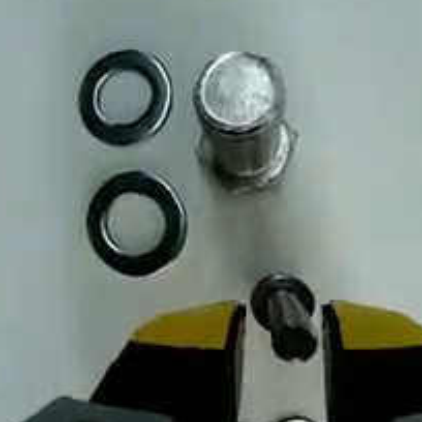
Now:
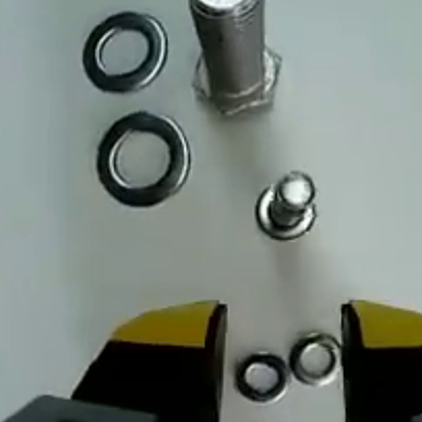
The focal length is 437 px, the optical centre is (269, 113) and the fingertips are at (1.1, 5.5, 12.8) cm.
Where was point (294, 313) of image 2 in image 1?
[276, 394]
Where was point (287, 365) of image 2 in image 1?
out of view
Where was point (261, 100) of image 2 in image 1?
[270, 181]
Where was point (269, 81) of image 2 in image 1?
[282, 160]
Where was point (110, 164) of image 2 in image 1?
[101, 224]
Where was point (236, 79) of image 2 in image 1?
[244, 166]
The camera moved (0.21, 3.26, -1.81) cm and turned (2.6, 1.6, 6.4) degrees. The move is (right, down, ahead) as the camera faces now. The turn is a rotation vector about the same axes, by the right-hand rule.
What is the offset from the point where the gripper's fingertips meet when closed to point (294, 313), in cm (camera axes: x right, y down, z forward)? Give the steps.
In image 1: (276, 394)
Lens distortion: too large to triangulate
Estimated depth ≈ 14.2 cm
Right of the camera ≈ 0.9 cm
Down from the camera ≈ 7.0 cm
Offset = (right, down, depth) - fingertips = (0.9, 7.0, 14.2) - (1.1, 5.5, 12.8) = (-0.2, 1.5, 1.4) cm
Between the fingers? maybe
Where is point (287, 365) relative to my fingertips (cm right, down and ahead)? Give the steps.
In image 1: out of view, so can't triangulate
Estimated depth ≈ 13.6 cm
Right of the camera ≈ 0.7 cm
Down from the camera ≈ 8.9 cm
Offset = (right, down, depth) - fingertips = (0.7, 8.9, 13.6) - (1.1, 5.5, 12.8) = (-0.4, 3.4, 0.8) cm
Between the fingers? no
